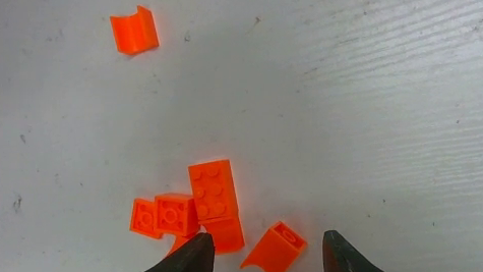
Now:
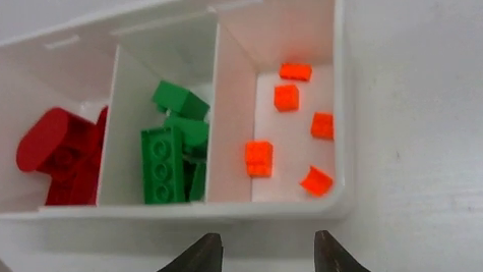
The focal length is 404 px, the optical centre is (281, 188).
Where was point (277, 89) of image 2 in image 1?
out of view
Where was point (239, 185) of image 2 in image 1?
out of view
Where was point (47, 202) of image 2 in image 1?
out of view
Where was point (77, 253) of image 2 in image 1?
out of view
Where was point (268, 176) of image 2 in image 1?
out of view
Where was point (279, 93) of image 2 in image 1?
out of view
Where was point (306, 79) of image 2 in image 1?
out of view
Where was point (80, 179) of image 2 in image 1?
out of view
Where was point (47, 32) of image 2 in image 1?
out of view
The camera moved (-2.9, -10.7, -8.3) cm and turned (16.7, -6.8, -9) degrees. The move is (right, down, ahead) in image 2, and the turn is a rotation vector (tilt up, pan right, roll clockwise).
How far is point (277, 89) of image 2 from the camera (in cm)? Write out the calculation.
In image 1: out of view, so can't triangulate
Depth by eye ≈ 29.9 cm
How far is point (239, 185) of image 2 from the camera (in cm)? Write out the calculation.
In image 1: out of view, so can't triangulate
Depth by eye ≈ 28.1 cm
